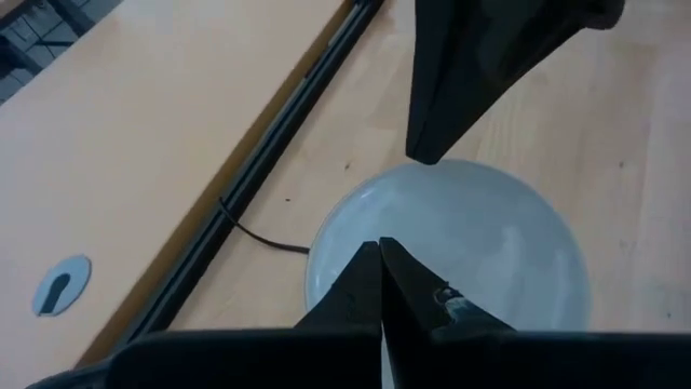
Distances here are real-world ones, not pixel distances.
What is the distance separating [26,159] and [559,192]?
2.506 ft

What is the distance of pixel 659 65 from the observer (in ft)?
1.047

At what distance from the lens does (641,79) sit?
1.040 feet

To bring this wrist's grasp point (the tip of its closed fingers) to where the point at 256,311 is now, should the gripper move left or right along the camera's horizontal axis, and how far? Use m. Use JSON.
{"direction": "left", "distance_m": 0.092}

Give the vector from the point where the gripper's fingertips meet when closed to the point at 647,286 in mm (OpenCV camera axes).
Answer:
(195, 42, 127)

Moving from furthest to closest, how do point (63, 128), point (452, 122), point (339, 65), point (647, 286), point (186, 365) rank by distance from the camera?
point (63, 128), point (339, 65), point (647, 286), point (452, 122), point (186, 365)

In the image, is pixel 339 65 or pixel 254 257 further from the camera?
pixel 339 65

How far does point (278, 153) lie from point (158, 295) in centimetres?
19.1

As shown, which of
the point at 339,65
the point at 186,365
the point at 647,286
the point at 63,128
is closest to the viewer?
the point at 186,365

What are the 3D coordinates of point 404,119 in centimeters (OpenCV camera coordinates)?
(6.1, -8.5, 37.7)

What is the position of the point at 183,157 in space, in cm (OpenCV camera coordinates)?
(-21.4, -5.3, 45.1)

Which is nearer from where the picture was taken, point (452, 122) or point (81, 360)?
point (452, 122)

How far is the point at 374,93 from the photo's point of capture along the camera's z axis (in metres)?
0.411

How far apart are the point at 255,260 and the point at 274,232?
33 mm

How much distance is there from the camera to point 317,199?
358 mm

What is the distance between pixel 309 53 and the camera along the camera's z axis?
1.559ft

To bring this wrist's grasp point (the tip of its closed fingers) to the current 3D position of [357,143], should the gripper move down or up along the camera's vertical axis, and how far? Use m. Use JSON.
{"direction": "up", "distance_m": 0.079}

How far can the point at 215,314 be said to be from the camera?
0.323 metres

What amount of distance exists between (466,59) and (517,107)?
0.270 metres

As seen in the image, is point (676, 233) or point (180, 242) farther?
point (180, 242)

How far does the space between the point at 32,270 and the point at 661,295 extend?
629 millimetres

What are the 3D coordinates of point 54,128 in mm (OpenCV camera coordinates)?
(-505, -121, 595)

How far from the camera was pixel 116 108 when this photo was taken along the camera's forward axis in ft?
1.856

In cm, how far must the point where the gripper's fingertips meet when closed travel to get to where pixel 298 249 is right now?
23.1

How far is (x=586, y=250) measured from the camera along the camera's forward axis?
0.260m

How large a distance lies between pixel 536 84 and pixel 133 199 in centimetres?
48.4

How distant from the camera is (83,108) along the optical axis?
600mm
